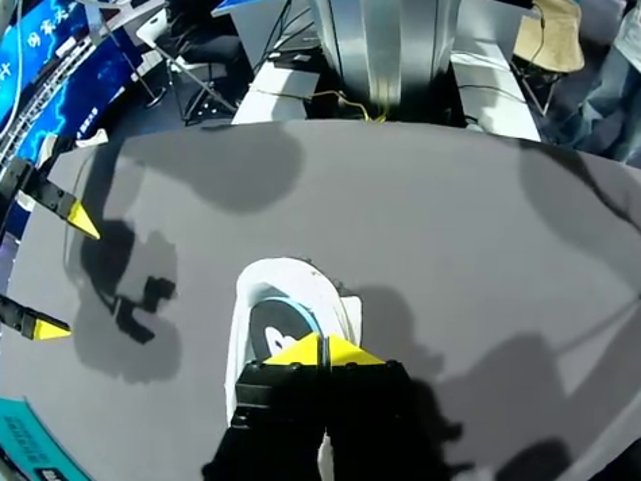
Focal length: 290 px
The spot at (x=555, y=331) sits 0.20 m from the camera.
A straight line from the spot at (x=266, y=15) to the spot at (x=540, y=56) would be 1.37 m long.
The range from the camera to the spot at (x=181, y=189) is 0.36 m.
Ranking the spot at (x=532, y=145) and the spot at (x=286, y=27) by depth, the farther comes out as the spot at (x=286, y=27).
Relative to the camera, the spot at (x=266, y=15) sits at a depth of 0.78 m.
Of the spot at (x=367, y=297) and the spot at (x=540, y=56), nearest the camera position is the spot at (x=367, y=297).
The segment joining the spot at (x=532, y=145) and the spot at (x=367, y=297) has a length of 0.30 m.
